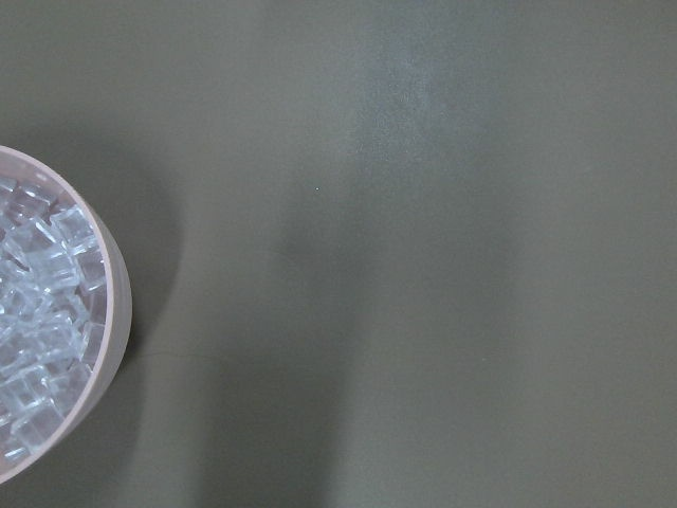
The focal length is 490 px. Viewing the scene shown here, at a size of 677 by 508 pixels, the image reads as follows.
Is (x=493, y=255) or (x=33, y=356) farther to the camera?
(x=493, y=255)

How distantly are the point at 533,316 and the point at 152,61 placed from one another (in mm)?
356

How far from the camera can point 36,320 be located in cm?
30.9

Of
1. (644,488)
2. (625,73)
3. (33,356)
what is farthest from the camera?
(625,73)

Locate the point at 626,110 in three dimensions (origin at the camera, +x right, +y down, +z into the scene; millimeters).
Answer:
(223, -110, 379)

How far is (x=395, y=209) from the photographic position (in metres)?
0.370

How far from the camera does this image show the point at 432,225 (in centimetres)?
36.8

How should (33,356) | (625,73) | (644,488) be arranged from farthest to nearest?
(625,73) > (644,488) > (33,356)

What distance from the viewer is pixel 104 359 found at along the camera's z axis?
27.1 cm

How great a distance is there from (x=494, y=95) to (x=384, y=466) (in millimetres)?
290

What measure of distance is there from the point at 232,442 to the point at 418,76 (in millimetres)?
310

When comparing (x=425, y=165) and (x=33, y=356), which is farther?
(x=425, y=165)

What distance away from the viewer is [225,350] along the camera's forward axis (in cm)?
35.6

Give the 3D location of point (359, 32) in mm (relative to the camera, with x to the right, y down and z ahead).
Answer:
(16, -178, 396)

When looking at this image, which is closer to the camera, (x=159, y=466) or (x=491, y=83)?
(x=159, y=466)

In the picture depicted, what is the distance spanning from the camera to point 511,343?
0.352m

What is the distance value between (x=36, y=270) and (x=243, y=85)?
0.202 metres

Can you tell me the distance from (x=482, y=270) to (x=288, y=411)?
0.572ft

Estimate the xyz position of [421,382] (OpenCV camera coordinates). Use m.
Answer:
(0.058, 0.093, 0.349)

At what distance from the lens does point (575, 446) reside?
0.340 meters

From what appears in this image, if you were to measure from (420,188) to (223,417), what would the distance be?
0.725 feet

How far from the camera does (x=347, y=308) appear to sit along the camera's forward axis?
1.177 feet

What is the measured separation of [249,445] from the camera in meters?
0.345
